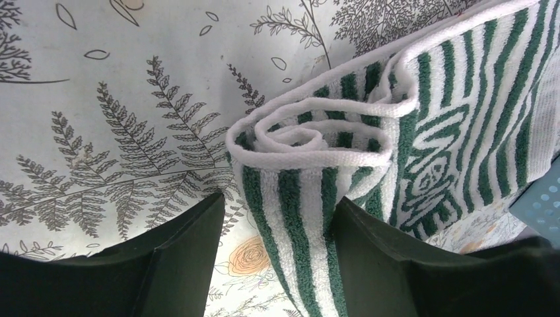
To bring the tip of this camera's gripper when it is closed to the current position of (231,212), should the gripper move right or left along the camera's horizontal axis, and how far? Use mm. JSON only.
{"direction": "left", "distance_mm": 25}

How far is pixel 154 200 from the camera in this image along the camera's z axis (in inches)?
5.23

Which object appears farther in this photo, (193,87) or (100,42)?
(193,87)

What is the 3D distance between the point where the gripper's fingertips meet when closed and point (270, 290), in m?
0.120

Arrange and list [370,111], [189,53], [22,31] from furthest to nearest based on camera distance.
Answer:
[370,111] > [189,53] > [22,31]

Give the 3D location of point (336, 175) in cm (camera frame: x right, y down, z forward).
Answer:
(2.2, 0.6, 11.5)

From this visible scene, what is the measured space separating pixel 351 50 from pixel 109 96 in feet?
0.349

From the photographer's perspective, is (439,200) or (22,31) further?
(439,200)

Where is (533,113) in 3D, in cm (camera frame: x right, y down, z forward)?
(18.6, -3.5, 20.7)

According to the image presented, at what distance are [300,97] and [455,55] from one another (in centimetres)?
8.7

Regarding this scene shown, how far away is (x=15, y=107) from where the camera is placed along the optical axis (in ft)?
0.294

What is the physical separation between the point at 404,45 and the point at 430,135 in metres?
0.060

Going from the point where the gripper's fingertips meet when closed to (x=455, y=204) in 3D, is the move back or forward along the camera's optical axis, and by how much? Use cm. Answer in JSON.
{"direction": "forward", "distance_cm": 8.6}

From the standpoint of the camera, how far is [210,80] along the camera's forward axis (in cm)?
11.4

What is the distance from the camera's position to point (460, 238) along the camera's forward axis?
401 mm

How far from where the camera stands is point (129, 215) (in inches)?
5.15

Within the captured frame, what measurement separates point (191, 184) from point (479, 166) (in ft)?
0.711

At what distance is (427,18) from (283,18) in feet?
0.280

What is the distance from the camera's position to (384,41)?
143 millimetres

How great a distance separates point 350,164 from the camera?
11.3 centimetres

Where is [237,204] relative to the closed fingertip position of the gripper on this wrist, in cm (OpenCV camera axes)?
(-2.2, 0.5, 1.0)

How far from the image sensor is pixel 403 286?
0.062 metres

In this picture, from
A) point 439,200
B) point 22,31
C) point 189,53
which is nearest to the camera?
point 22,31

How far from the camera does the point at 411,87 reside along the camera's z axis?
0.416 ft

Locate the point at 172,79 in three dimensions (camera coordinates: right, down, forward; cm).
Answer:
(-4.1, -3.1, 10.7)

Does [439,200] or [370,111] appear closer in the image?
[370,111]

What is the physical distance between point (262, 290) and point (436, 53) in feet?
0.661
